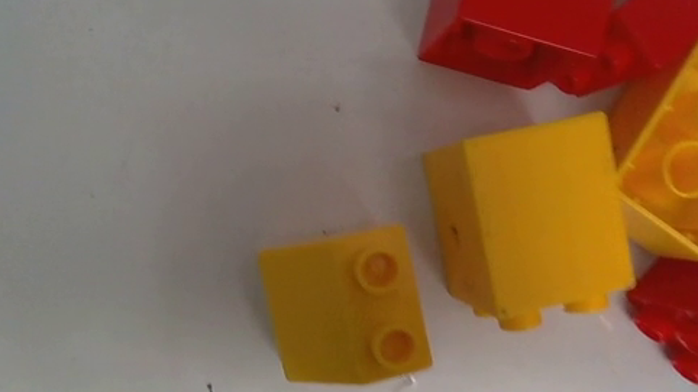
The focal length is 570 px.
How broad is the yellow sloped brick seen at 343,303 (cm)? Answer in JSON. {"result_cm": 3.5}
